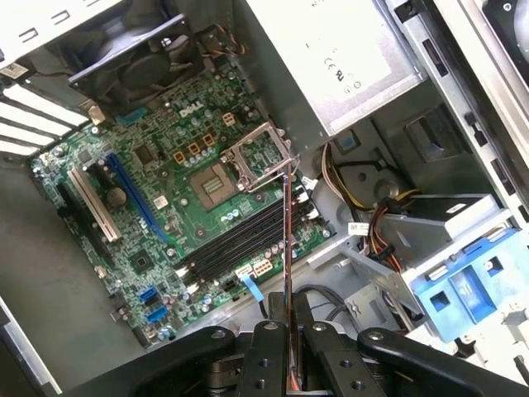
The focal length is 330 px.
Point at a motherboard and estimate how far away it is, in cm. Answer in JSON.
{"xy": [168, 193], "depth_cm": 35.5}
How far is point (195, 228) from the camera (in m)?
0.357
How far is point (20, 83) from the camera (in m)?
0.234
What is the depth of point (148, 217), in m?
0.346
